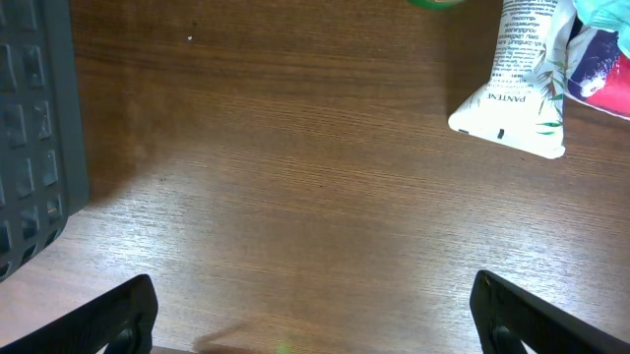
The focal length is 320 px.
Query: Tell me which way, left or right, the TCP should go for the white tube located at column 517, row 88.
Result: right
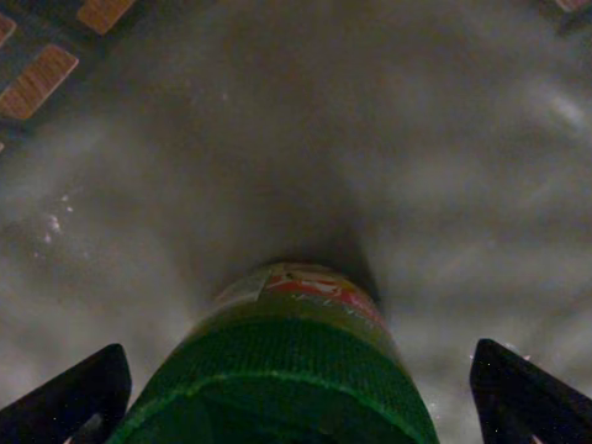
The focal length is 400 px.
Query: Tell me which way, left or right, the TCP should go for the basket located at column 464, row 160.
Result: right
